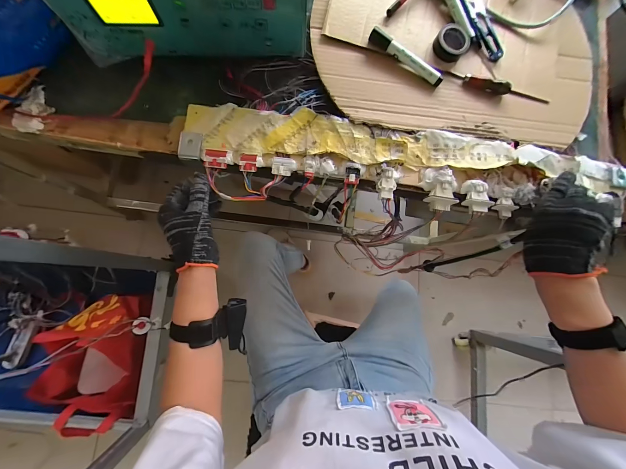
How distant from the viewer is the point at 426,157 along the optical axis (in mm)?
399

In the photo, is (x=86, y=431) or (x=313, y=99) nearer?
(x=313, y=99)

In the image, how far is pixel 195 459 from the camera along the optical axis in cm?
26.6

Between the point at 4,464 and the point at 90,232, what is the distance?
0.955m

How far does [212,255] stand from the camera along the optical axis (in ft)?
1.207

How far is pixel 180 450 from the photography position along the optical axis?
0.276m

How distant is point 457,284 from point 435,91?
79.7 cm

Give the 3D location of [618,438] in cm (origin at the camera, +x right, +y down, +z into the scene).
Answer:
(32.6, 21.8, 28.2)

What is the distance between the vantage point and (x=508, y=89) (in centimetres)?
41.7

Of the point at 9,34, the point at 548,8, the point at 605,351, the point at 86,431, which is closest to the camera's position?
the point at 605,351

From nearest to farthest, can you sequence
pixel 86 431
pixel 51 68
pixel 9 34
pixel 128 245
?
pixel 9 34, pixel 51 68, pixel 86 431, pixel 128 245

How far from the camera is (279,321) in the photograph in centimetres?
58.2

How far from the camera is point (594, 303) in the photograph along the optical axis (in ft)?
0.993

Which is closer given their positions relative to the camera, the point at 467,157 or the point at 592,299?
the point at 592,299

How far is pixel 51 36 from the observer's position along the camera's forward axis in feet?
1.252

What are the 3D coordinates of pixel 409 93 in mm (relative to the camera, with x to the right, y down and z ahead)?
(154, -227, 424)

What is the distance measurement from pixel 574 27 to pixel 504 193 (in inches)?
13.38

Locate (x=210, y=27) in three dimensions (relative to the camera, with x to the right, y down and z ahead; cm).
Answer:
(-13.9, -28.2, 36.0)

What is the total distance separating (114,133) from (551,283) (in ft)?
2.068

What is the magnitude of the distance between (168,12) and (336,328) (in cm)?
70.9

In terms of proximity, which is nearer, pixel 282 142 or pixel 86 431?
pixel 282 142

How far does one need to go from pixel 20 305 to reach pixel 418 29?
136.4cm

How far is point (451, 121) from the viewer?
1.341 feet
